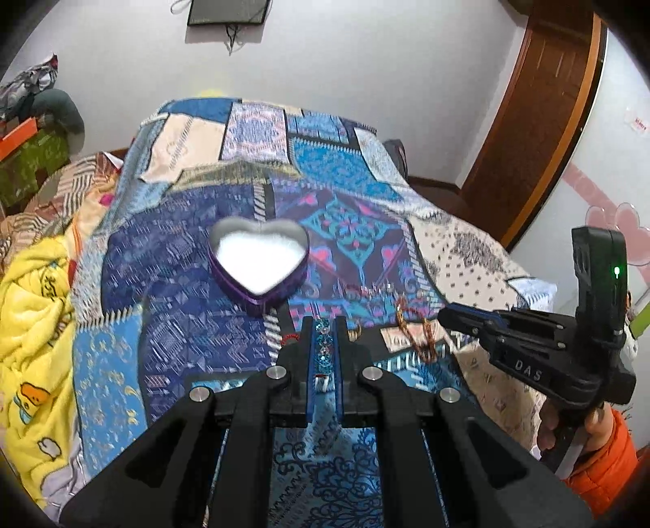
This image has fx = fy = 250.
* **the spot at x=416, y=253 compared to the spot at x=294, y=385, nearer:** spot at x=294, y=385
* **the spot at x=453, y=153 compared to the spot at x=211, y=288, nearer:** spot at x=211, y=288
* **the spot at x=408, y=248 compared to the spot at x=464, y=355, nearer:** spot at x=464, y=355
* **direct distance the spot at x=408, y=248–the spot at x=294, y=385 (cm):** 29
